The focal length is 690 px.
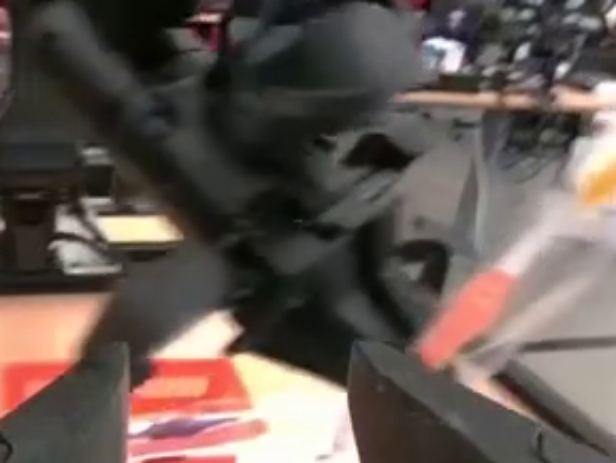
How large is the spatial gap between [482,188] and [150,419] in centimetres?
286.0

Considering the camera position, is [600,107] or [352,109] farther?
[600,107]

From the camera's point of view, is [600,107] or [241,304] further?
[600,107]

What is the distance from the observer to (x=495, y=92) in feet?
9.018

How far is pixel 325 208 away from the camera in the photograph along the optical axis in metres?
0.242

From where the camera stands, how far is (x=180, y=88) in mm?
235

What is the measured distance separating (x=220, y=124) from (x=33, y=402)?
0.170 m

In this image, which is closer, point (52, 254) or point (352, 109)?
point (352, 109)

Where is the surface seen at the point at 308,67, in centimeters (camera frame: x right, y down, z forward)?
(-0.1, -5.0, 21.4)

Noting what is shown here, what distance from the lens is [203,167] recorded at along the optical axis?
0.765 feet

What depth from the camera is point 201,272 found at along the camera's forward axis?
193 millimetres

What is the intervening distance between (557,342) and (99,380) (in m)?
2.762

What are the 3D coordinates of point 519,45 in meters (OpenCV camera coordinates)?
(0.928, -0.839, 3.386)

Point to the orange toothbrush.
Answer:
(469, 312)

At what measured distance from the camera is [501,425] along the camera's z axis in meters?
0.079

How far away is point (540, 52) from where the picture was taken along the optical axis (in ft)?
10.909

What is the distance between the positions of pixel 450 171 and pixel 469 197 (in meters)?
1.187

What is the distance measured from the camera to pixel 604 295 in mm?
3136
